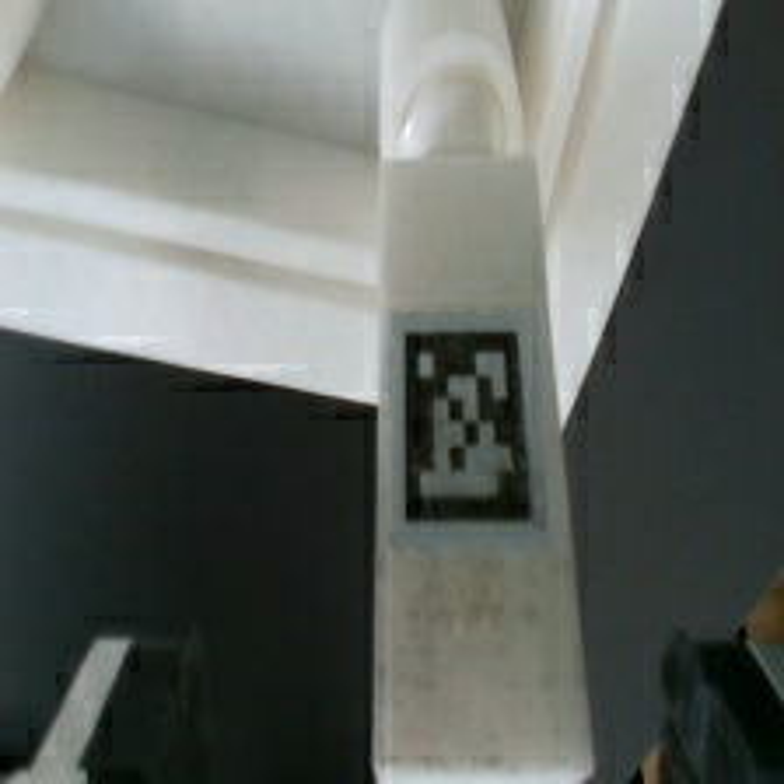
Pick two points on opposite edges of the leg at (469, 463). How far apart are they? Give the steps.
Actual size ≈ 3.0 cm
Opposite edges: (379, 463), (561, 463)
Size in the image = 561 - 379 = 182 px
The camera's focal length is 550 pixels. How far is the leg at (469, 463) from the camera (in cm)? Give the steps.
Distance from the camera = focal length × actual size / size in the image = 550 × 3.0 / 182 = 9.1 cm
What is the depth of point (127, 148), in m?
0.14
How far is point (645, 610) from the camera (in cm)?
26.4
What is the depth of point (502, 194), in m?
0.11
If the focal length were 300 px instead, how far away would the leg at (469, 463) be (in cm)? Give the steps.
Distance from the camera = focal length × actual size / size in the image = 300 × 3.0 / 182 = 4.9 cm
